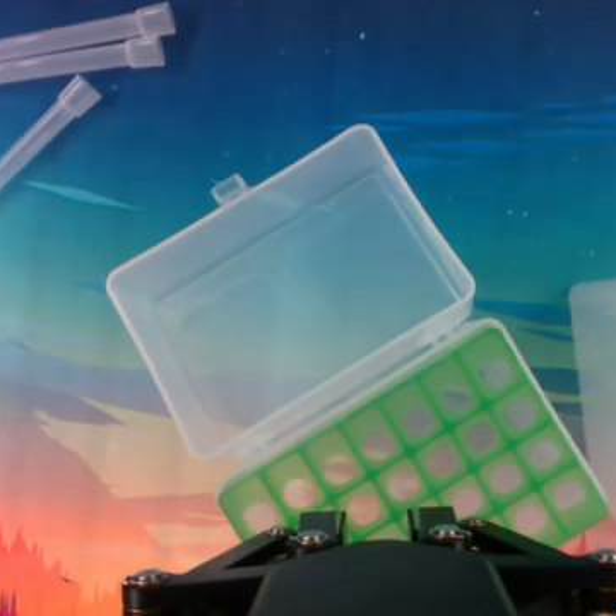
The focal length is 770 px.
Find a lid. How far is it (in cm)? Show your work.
Pixel: (308, 288)
Endpoints: (155, 376), (419, 205)
Span in pixels = sqrt((419 - 155)^2 + (376 - 205)^2) = 315 px
Actual span: about 16.7 cm
Distance = focal length * actual span / span in pixels = 770 * 16.7 / 315 = 40.8 cm
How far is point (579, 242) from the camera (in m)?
0.420
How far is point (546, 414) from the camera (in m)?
0.287
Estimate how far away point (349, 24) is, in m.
0.409
